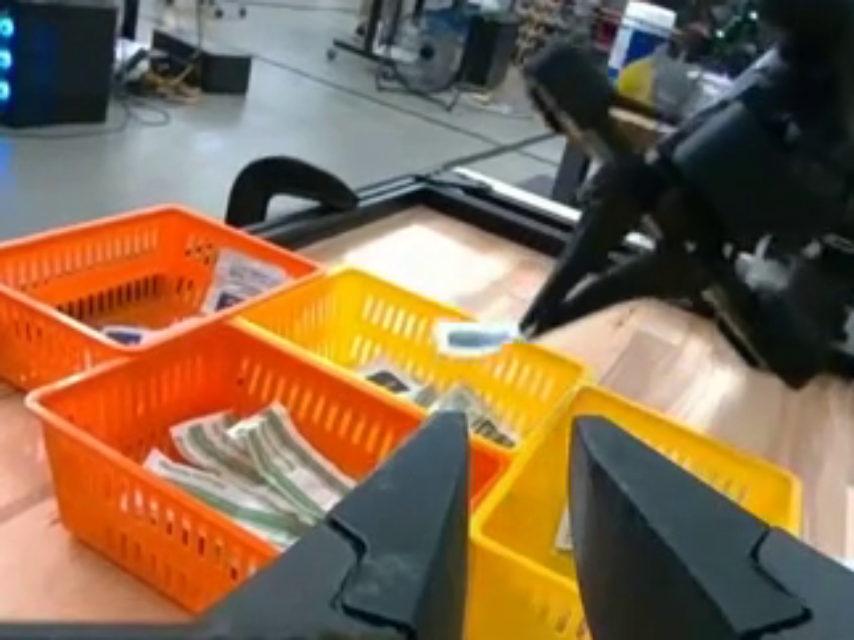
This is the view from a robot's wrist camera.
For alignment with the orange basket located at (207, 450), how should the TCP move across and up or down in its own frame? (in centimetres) You'd move 11.4 cm to the left and 12.6 cm down.
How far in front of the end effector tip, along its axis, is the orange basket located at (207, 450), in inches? The orange basket located at (207, 450): 9.2 in.
